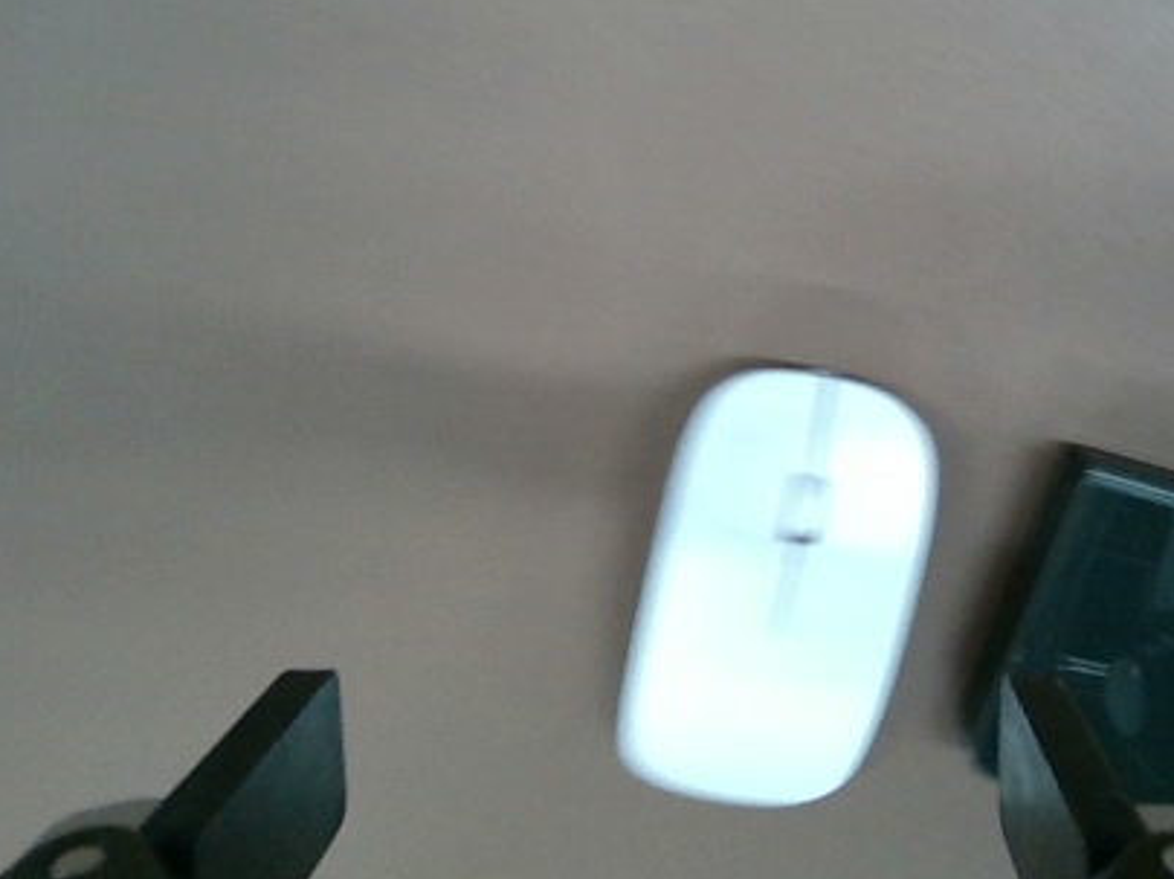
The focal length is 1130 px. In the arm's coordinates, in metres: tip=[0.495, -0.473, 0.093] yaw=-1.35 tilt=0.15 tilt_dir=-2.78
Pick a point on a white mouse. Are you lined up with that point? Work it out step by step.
White mouse: at (795, 526)
Where the gripper would land: (686, 519)
Error right in the picture ≈ 0.023 m
Error up in the picture ≈ -0.001 m
Picture right, in the arm's axes = (cos(yaw), sin(yaw)) = (cos(-1.35), sin(-1.35)) = (0.219, -0.976)
Picture up, in the arm's axes = (-sin(yaw), cos(yaw)) = (0.976, 0.219)
Move = error right · picture right + error up · picture up = 0.023 · (0.219, -0.976) + (-0.001) · (0.976, 0.219) = (0.004, -0.023) m
Goal = tip + move = (0.495, -0.473) + (0.004, -0.023) = (0.499, -0.496) m
Length of the move = √(0.004² + (-0.023)²) = 0.023 m
Lined up (within 0.02 m)? 0.023 ≥ 0.02, so no
